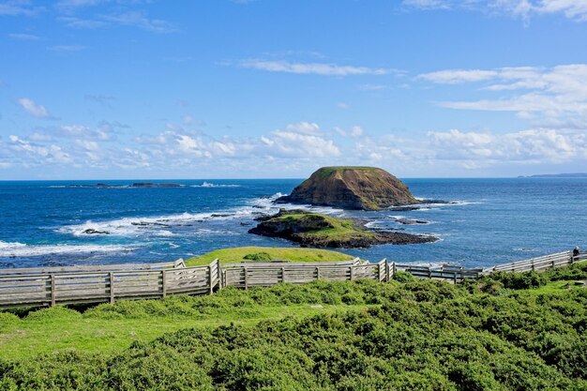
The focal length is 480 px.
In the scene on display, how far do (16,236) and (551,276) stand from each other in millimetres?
74149

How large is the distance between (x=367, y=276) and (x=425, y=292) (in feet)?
23.3

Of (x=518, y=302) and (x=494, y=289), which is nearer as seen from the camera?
(x=518, y=302)

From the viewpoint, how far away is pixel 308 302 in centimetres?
2080

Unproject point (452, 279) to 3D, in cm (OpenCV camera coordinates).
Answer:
(1017, 540, 3077)

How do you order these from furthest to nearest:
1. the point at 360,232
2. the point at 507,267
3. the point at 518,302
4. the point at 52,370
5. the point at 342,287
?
the point at 360,232 → the point at 507,267 → the point at 342,287 → the point at 518,302 → the point at 52,370

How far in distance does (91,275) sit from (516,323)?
49.7 ft

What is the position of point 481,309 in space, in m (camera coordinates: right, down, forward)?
(6.09, 3.70, 15.58)

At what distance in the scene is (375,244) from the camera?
68.1m

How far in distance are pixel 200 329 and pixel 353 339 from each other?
456 centimetres

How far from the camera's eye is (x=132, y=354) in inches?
462

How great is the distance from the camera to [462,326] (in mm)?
14406

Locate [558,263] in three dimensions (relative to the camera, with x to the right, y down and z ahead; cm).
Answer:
(1896, 483, 3444)

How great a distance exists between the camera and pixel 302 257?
1602 inches

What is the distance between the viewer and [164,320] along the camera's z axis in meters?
16.9

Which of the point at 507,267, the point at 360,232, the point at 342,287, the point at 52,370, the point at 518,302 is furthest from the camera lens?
the point at 360,232

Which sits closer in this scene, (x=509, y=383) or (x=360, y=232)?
(x=509, y=383)

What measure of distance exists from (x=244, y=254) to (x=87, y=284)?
62.7 feet

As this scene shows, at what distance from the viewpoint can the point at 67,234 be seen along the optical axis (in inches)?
2980

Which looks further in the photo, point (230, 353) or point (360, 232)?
point (360, 232)

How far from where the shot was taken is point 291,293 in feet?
70.0

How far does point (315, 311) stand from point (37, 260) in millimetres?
47281

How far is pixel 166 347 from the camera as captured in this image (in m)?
12.4
